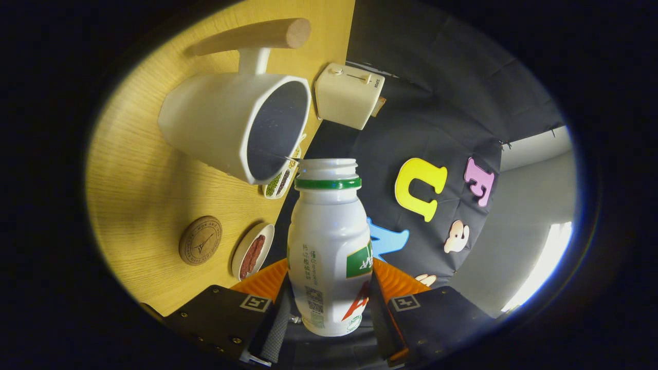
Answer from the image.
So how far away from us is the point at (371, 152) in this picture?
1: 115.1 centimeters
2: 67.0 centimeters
2
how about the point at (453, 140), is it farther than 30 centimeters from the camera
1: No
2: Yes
2
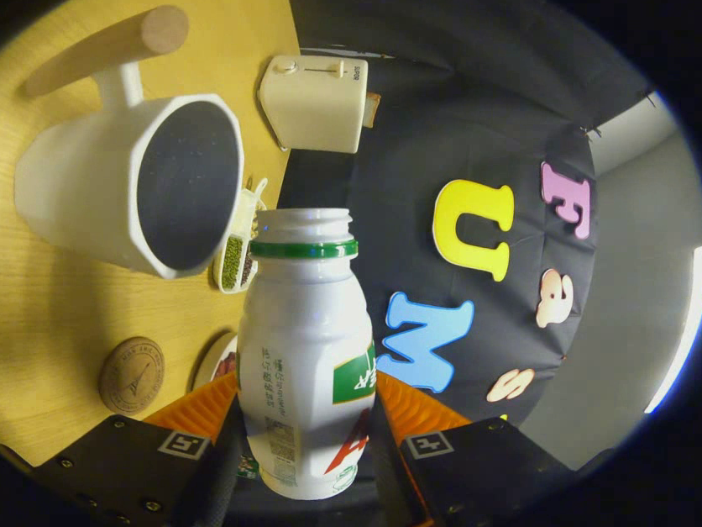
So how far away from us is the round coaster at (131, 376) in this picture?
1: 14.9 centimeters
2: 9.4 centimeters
1
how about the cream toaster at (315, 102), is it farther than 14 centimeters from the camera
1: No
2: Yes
2
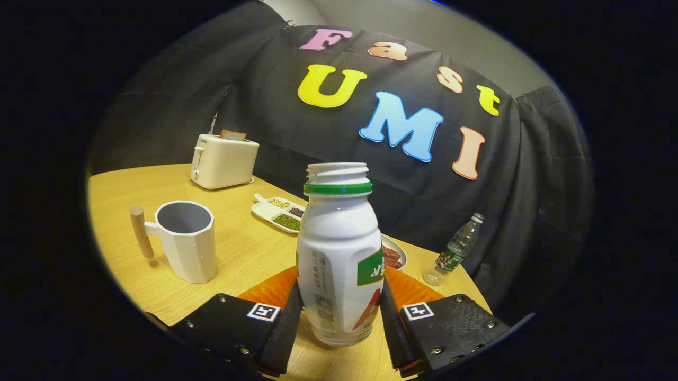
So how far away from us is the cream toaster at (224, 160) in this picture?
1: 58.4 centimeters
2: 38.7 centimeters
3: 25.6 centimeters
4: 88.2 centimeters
2
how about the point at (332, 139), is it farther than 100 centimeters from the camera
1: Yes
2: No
2
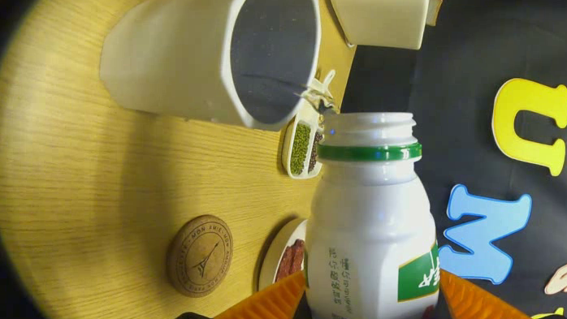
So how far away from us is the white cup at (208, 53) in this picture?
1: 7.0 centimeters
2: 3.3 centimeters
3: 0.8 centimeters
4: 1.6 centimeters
1
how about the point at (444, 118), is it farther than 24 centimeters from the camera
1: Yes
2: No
1
